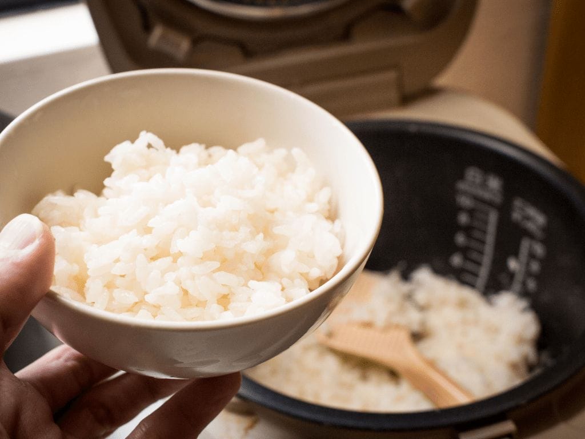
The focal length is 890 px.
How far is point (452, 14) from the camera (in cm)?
64.9
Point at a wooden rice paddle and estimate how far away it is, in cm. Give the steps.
Location: (396, 359)
Edge pixels: (332, 326), (472, 399)
Span in pixels = √((472 − 332)² + (399 − 326)²) = 158 px
Real span ≈ 11.0 cm
Distance from the camera = focal length × real span ÷ span in pixels = 890 × 11.0 ÷ 158 = 62.0 cm
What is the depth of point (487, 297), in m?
0.69
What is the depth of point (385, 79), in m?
0.67
